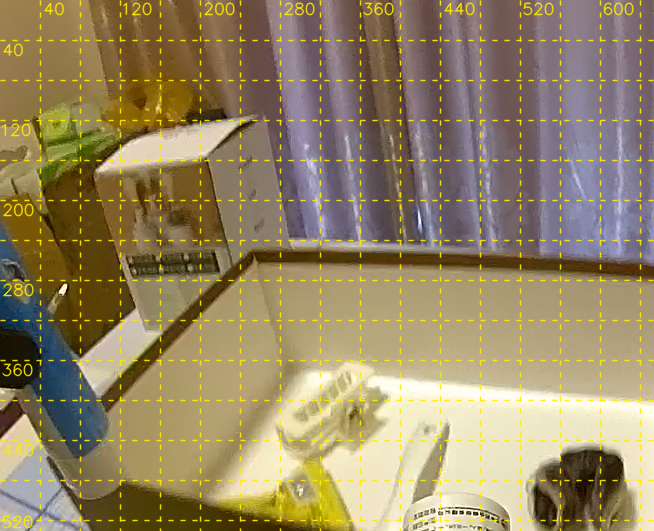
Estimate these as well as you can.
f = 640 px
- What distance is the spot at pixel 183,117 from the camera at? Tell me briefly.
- 167.7 centimeters from the camera.
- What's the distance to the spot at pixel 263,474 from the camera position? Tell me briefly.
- Its depth is about 45.3 centimeters.
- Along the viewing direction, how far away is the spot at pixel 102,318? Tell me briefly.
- The spot at pixel 102,318 sits about 134.2 centimeters away.
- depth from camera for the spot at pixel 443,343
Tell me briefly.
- Roughly 47.7 centimeters from the viewpoint.
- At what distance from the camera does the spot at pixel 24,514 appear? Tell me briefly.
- 46.9 centimeters.
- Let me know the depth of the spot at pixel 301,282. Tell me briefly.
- Somewhere near 51.0 centimeters.
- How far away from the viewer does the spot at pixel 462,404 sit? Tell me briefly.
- I'd say 47.2 centimeters.
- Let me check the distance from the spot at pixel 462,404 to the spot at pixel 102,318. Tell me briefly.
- That's roughly 104.9 centimeters.
